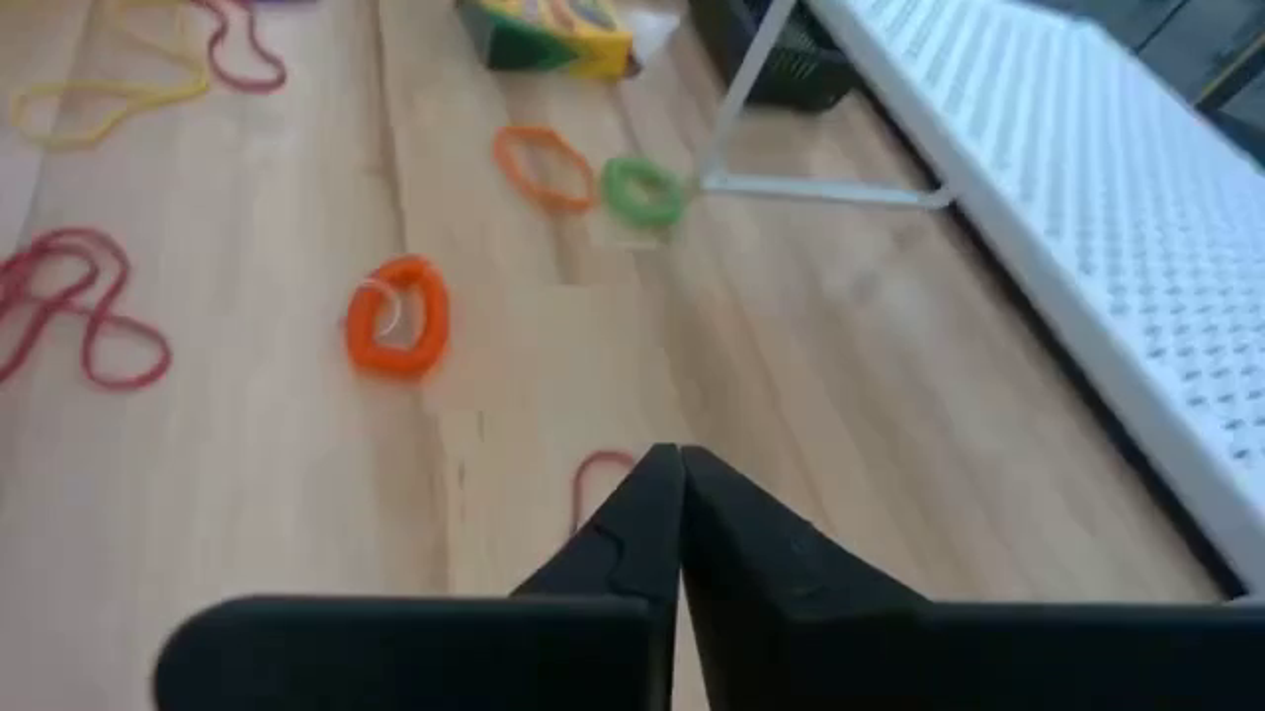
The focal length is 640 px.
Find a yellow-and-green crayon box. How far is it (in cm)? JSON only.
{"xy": [538, 36], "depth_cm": 39.1}
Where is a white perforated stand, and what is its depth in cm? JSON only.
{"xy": [1109, 194], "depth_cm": 23.7}
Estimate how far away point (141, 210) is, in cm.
26.2
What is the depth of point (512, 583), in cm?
22.3
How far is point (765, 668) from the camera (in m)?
0.060
